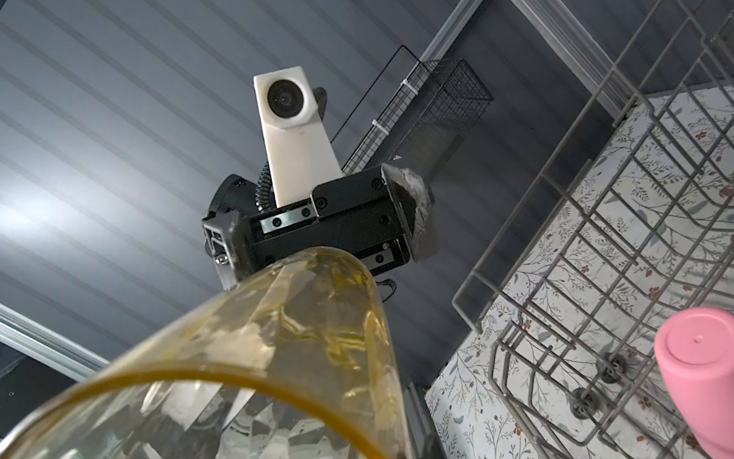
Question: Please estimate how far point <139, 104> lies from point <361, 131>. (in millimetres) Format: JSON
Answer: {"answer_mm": 375}

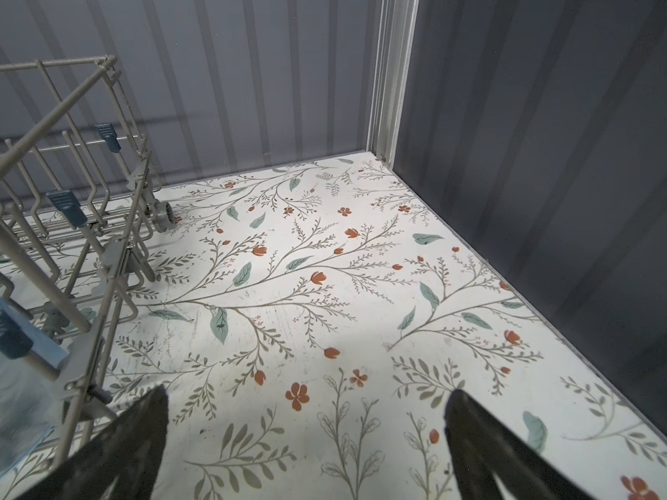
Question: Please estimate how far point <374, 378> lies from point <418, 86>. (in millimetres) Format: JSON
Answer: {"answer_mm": 372}

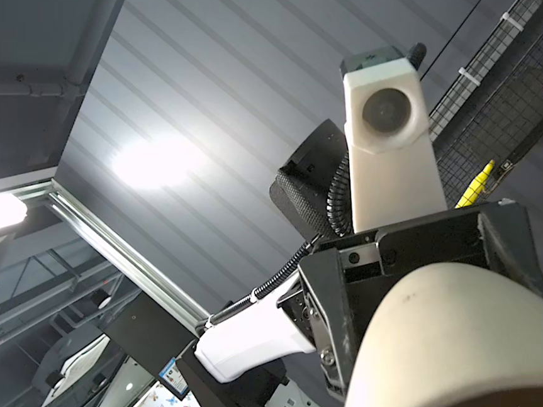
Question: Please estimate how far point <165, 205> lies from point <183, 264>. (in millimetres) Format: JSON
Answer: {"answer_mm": 116}

